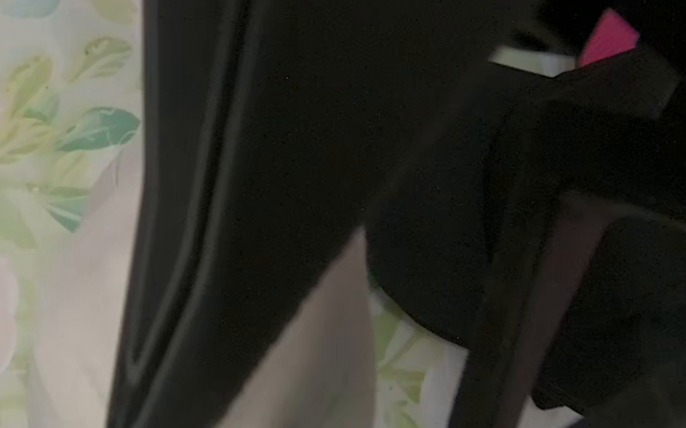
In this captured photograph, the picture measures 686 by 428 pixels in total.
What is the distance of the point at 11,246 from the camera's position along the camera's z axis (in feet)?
0.910

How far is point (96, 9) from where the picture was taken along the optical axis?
0.322m

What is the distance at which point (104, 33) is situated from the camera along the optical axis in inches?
12.66

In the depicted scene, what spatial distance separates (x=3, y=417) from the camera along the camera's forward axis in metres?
0.262

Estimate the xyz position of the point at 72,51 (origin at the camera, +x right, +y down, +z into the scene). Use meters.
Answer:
(-0.154, -0.085, 0.311)

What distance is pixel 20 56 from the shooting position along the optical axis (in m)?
0.297

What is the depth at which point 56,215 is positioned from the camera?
290 mm

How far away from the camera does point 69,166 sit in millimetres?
298

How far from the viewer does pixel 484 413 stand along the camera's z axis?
0.345 ft

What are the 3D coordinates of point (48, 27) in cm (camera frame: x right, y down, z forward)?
(-16.7, -9.8, 30.7)

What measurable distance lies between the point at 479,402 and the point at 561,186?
0.039 metres

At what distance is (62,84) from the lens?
305 millimetres

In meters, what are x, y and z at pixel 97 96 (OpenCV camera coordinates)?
(-0.141, -0.062, 0.313)
